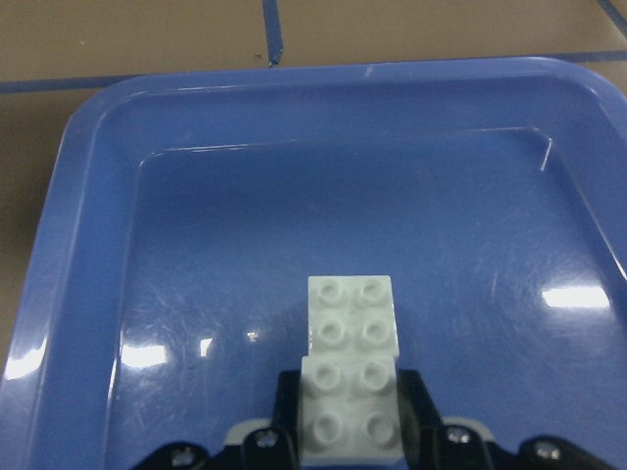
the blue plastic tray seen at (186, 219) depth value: 21.2 cm
